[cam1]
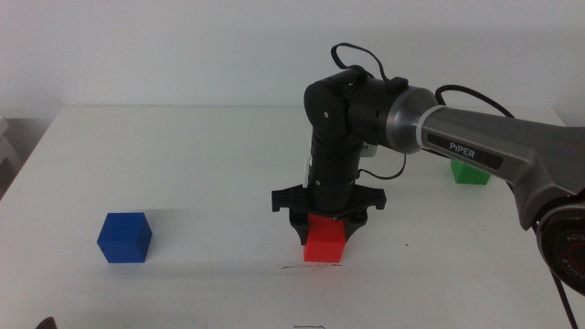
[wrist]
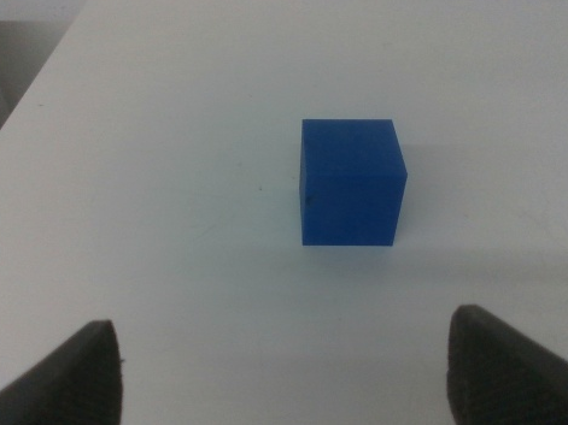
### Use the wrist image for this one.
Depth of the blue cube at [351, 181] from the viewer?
257 mm.

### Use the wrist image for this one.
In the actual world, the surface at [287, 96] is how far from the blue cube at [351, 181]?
167 mm.

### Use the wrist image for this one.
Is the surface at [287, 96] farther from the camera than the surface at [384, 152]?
Yes.

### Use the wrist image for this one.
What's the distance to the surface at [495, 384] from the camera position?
97 mm.

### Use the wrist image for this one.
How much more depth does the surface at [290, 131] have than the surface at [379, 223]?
95 mm.

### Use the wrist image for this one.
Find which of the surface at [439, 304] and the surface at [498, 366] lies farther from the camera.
The surface at [439, 304].

